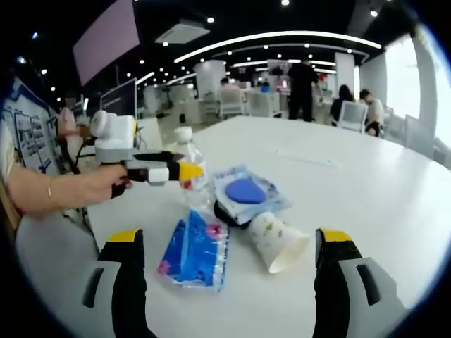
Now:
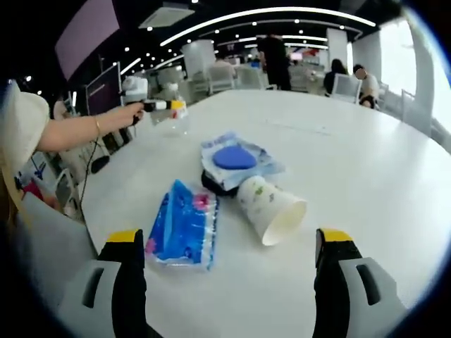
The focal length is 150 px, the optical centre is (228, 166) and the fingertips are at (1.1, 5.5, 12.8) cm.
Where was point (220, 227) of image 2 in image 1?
[231, 254]
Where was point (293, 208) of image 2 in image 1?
[298, 243]
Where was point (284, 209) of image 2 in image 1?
[290, 244]
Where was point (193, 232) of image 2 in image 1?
[206, 258]
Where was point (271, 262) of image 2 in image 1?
[276, 287]
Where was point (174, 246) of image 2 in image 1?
[188, 269]
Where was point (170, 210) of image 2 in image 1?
[186, 239]
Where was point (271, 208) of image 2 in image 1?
[279, 243]
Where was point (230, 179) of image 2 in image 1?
[243, 214]
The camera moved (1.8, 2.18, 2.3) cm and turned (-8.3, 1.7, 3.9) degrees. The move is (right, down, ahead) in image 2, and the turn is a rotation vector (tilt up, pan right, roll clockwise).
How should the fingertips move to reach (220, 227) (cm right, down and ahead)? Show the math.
Match in image 1: (231, 254)
Lens distortion: too large to triangulate
Depth ≈ 20.6 cm
Right of the camera ≈ -1.1 cm
Down from the camera ≈ 8.9 cm
Offset = (right, down, depth) − fingertips = (-1.1, 8.9, 20.6) − (1.1, 5.5, 12.8) = (-2.2, 3.4, 7.8) cm
Between the fingers? no
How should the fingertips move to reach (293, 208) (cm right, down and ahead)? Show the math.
Match in image 1: (298, 243)
Lens distortion: too large to triangulate
Depth ≈ 15.2 cm
Right of the camera ≈ 7.3 cm
Down from the camera ≈ 4.8 cm
Offset = (right, down, depth) − fingertips = (7.3, 4.8, 15.2) − (1.1, 5.5, 12.8) = (6.2, -0.7, 2.4) cm
Between the fingers? no
